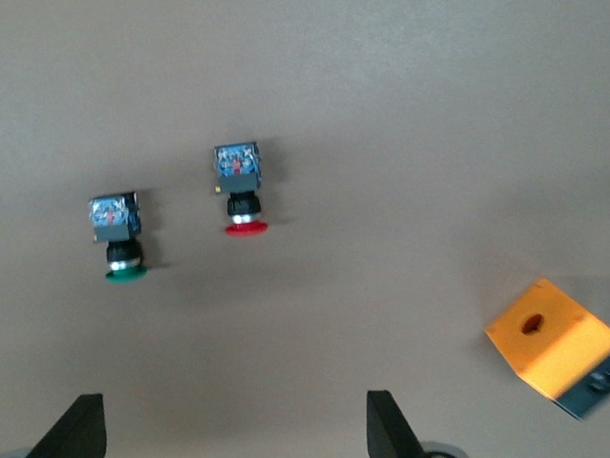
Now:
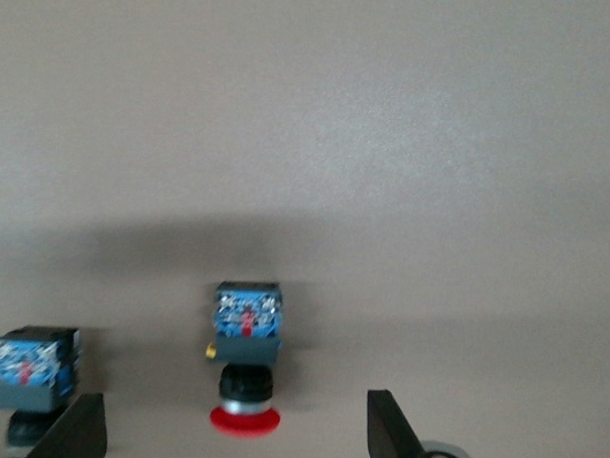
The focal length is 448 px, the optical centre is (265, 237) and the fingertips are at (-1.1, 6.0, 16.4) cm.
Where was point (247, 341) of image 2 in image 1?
[238, 177]
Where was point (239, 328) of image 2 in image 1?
[232, 170]
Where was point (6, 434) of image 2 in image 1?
[106, 257]
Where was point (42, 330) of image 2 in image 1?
[114, 194]
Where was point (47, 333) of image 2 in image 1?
[118, 194]
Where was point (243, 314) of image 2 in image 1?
[233, 161]
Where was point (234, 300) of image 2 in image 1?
[226, 153]
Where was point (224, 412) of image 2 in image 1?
[232, 223]
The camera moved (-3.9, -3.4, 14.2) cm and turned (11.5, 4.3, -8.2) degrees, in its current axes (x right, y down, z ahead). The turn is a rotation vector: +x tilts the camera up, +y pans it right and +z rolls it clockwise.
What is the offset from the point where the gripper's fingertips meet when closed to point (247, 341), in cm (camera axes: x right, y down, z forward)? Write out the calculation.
Match in image 1: (238, 177)
Lens distortion: small
With the camera's turn undone = (238, 177) rotated by (-11.5, -4.3, 8.2) degrees = (207, 261)
Parallax in y = 261 - 341 = -80 px
Pixels from centre = 261 - 237 = 24 px
Depth = (focal length · move down - pixels from centre · move ahead) / parallax = (448 · (-3.4) - 24 · 14.2) / (-80) = (-1523.2 - 340.8) / (-80) = -1864 / (-80) = 23.3 cm
Right of the camera = (x - centre x) · depth / focal length = (247 - 265) · 23.3 / 448 = -0.9 cm
Down from the camera = (y - centre y) · depth / focal length = (341 - 237) · 23.3 / 448 = 5.4 cm
From the fingertips = (right, down, depth) - fingertips = (-0.9, 5.4, 23.3) - (-1.1, 6.0, 16.4) = (0.2, -0.6, 6.9) cm
Would the fingertips close on that exact spot? no
